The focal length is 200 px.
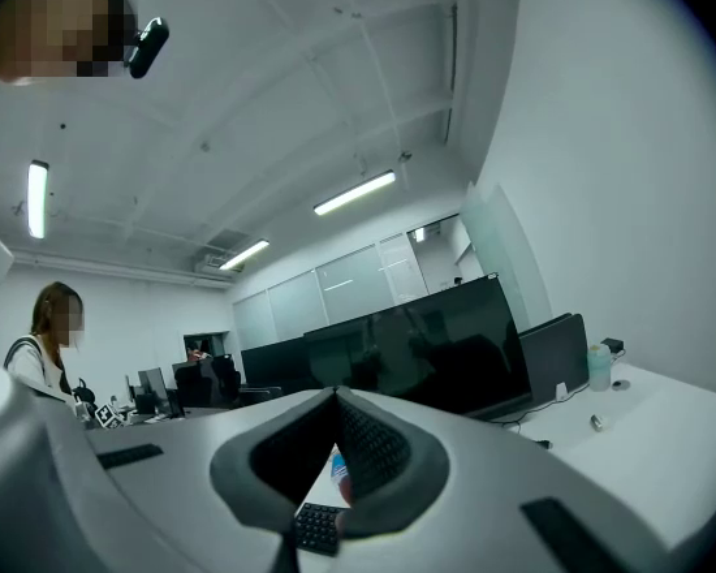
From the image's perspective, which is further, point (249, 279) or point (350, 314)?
point (249, 279)

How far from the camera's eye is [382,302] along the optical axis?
2970 millimetres

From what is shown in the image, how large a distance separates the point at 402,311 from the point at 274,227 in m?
3.845

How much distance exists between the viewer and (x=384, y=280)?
2.998m

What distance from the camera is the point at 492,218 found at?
80.46 inches

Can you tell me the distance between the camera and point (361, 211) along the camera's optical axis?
3193 millimetres

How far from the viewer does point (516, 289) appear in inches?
76.39

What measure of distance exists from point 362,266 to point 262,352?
7.495 feet

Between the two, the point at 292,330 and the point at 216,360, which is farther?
the point at 292,330

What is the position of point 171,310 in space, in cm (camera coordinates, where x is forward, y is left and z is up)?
(277.5, 351.4, -44.1)

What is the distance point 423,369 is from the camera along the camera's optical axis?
488mm

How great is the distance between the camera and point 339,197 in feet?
8.101

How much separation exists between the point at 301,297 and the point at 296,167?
2.128 metres

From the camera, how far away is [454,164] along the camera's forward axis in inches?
109.56

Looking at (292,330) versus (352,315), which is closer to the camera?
(352,315)

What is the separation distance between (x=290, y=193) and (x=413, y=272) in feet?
7.772

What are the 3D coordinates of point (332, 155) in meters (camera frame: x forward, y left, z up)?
(2.381, 0.314, 1.777)
